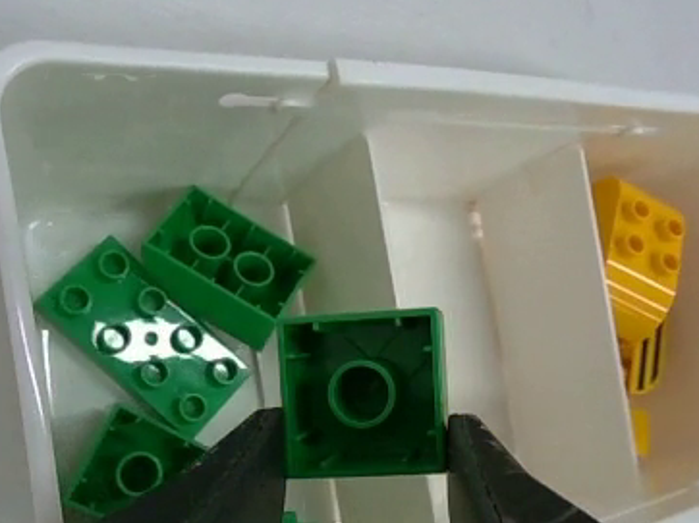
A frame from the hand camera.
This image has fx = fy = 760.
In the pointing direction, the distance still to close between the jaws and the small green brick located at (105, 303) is seven centimetres.
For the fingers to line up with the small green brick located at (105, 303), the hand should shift nine centimetres to the left.
